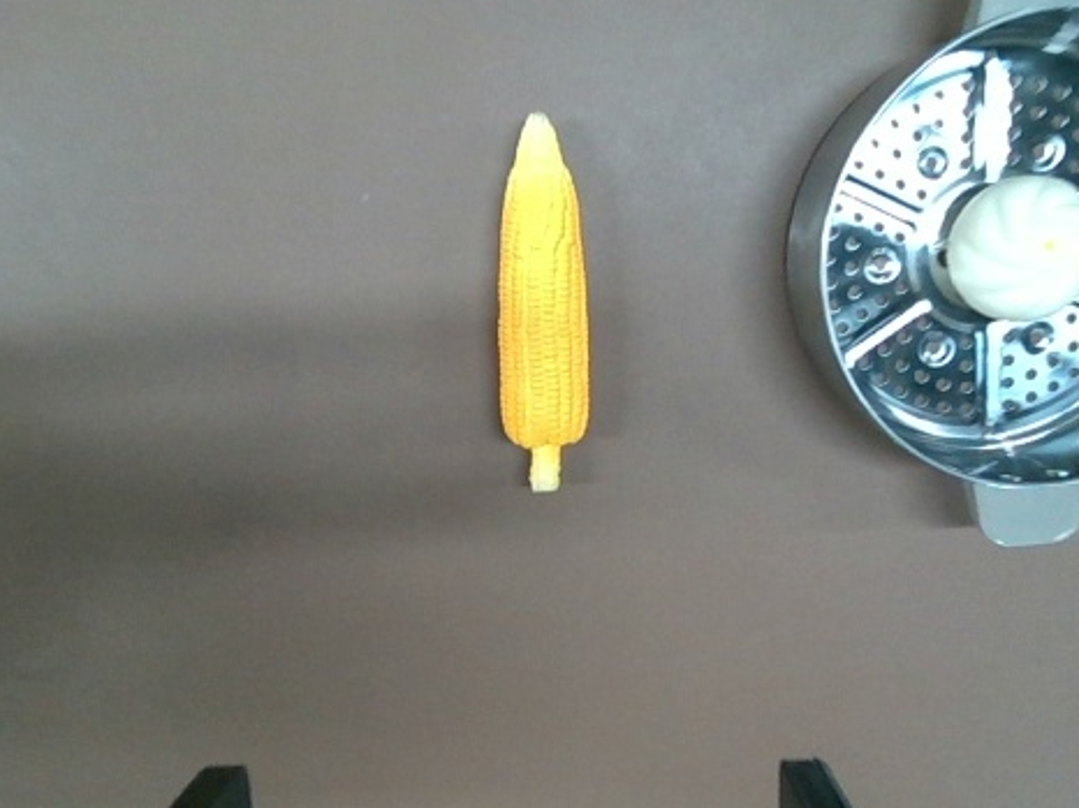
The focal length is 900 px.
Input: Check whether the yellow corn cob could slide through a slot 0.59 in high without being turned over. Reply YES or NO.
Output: NO.
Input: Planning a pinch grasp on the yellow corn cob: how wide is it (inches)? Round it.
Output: 2 in.
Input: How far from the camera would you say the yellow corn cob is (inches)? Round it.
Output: 19 in.
